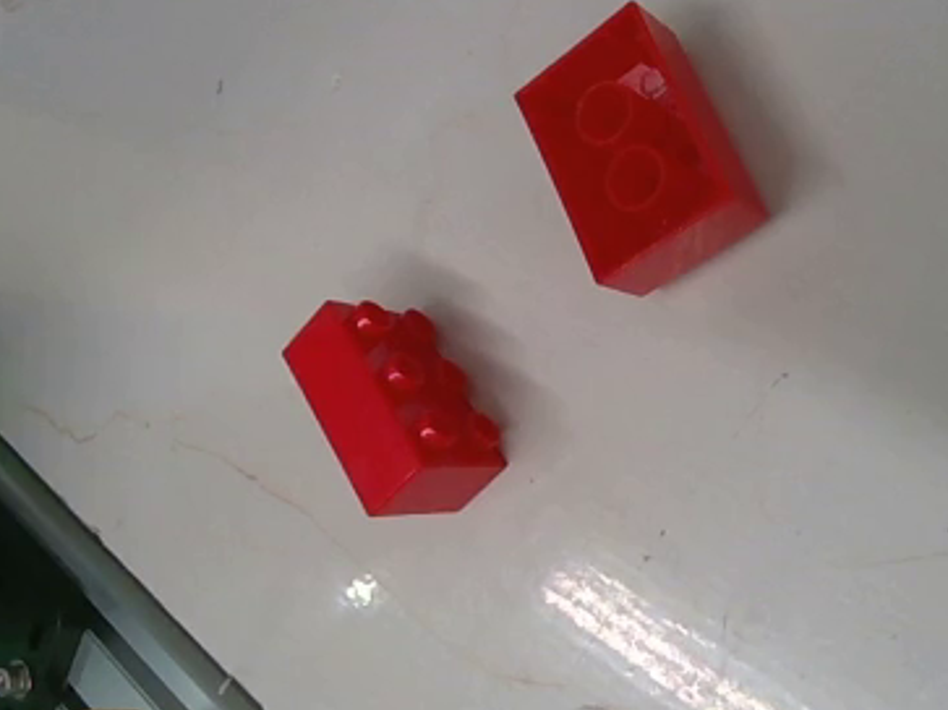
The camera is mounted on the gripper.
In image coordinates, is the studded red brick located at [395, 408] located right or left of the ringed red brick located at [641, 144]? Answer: left
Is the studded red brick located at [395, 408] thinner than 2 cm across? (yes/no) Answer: no
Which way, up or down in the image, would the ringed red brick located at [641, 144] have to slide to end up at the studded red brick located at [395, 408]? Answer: down
